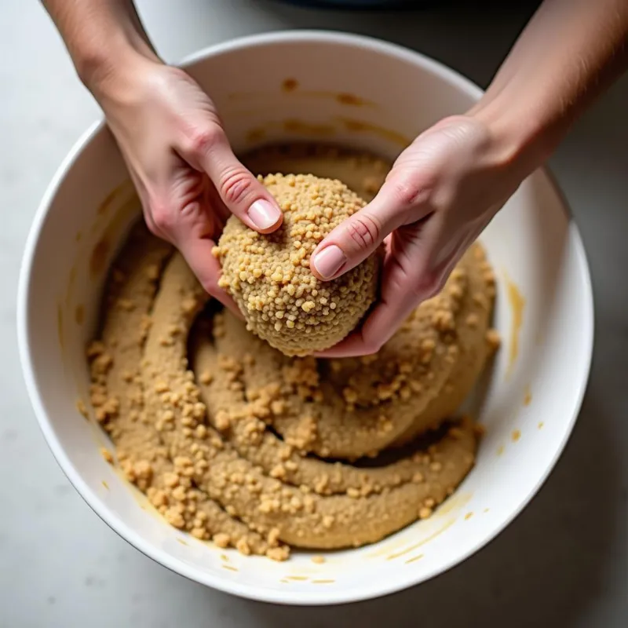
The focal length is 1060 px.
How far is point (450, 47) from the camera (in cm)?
74.0
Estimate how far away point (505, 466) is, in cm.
65.0
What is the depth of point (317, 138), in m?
0.73
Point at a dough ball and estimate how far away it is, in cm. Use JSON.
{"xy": [288, 270], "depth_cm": 56.3}
